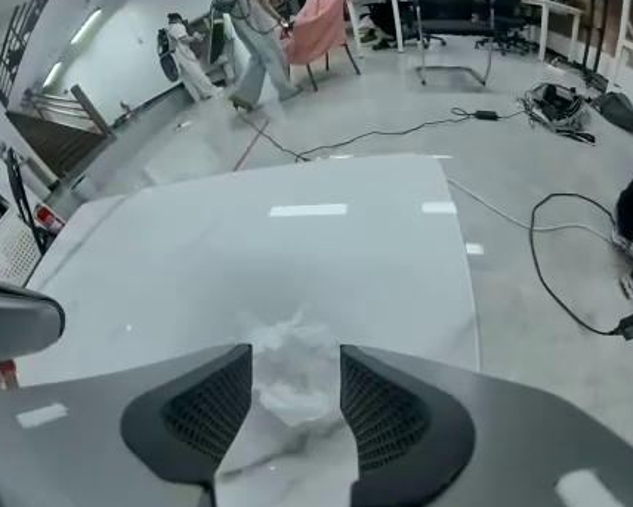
Compute the depth difference, point (117, 65) minus the tissue at (295, 390). Measure in inches.
Point (117, 65) is 99.3 in farther back.

How far into the scene is the table at (265, 235), counting from the camera in inches?
Close to 9.1 in.

I'd like the distance from the camera to point (364, 164). Measure in inches.
Approximately 10.2 in.

Is point (367, 49) at a shallower depth than point (129, 312)?
No.

Estimate the camera's range to point (434, 184). Measure in inches.
8.6 in, roughly.

Please compute the straight-line distance between point (117, 65) and point (222, 124). Measure in inches.
Roughly 171.1 in in a straight line.

What's the distance from my viewpoint to point (222, 124) in inches?
Approximately 68.1 in.

Say the depth of point (161, 287). Measure in inches.
Approximately 8.9 in.

